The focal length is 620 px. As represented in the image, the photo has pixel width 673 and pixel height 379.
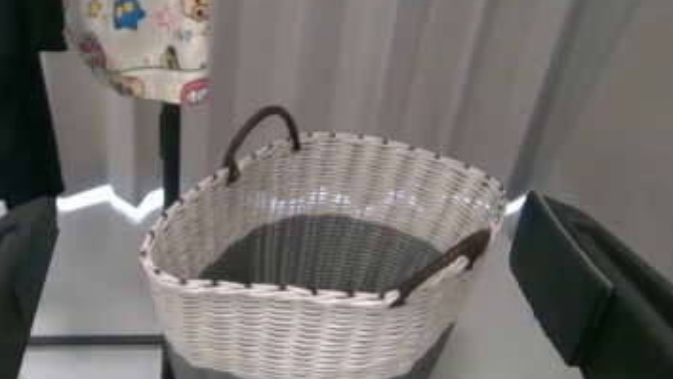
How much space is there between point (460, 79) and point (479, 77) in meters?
0.051

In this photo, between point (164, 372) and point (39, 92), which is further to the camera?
point (164, 372)

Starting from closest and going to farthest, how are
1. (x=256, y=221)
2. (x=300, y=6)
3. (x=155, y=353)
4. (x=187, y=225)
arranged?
(x=187, y=225), (x=256, y=221), (x=155, y=353), (x=300, y=6)

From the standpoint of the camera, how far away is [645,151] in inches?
55.37

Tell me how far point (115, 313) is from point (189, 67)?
0.692 meters

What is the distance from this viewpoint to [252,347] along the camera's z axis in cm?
67.5

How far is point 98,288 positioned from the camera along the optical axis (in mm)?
1231

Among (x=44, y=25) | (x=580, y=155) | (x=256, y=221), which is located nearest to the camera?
(x=44, y=25)

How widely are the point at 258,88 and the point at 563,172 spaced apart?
2.547 feet

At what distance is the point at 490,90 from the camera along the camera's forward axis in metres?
1.580

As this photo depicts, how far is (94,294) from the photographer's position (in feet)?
3.979

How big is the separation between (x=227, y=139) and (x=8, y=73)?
2.701ft

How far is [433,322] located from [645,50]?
989 millimetres

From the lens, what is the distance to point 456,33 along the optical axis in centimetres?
147.7

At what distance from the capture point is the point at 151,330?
1160 millimetres

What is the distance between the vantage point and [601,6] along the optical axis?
152.8 centimetres

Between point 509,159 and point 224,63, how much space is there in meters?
0.791

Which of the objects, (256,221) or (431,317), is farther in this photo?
(256,221)

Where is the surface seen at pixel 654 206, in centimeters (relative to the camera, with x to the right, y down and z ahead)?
(63.4, 3.8, 136.2)

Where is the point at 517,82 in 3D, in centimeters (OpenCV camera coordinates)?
(42.2, -25.3, 158.6)

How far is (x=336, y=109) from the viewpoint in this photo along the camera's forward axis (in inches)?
59.87

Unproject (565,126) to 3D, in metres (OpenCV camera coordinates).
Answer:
(0.554, -0.152, 1.649)

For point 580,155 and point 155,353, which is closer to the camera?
point 155,353
